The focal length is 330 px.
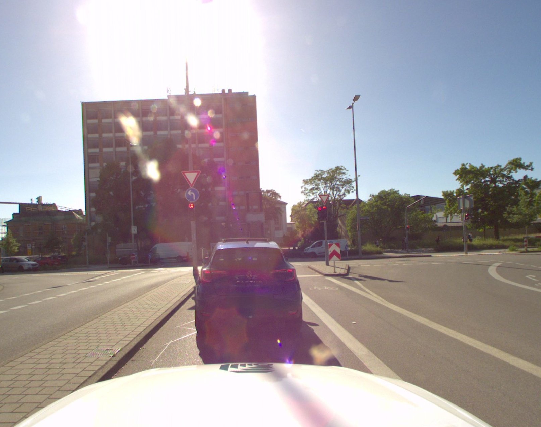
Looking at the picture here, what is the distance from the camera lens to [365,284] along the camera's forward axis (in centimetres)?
1103

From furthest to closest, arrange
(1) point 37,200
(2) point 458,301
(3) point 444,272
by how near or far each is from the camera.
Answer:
(1) point 37,200
(3) point 444,272
(2) point 458,301

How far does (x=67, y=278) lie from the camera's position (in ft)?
56.3

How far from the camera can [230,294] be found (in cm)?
495

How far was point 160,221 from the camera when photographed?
5010 centimetres

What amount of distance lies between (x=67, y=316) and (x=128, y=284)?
20.6 ft

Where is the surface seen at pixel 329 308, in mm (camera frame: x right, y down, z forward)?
(1289, 2102, 7294)

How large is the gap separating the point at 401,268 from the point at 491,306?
8.32 metres

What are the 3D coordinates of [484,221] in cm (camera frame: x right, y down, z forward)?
(2876, 134, 4718)

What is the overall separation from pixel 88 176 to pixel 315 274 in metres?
79.1

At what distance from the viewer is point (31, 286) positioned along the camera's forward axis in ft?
46.5

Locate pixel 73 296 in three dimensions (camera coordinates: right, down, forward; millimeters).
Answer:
(-6280, 2617, 9684)

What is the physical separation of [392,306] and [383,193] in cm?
4211

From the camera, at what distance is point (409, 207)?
140ft

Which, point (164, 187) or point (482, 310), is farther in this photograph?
point (164, 187)

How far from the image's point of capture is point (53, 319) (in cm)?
639

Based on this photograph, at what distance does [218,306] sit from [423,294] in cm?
642

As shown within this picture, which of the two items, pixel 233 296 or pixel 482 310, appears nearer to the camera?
pixel 233 296

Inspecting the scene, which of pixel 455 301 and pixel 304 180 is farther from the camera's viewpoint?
pixel 304 180

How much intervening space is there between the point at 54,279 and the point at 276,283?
17310mm

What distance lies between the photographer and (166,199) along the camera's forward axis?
172 feet

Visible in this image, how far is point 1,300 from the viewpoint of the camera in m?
9.76

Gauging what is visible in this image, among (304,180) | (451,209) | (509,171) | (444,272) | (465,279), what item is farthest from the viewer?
(304,180)
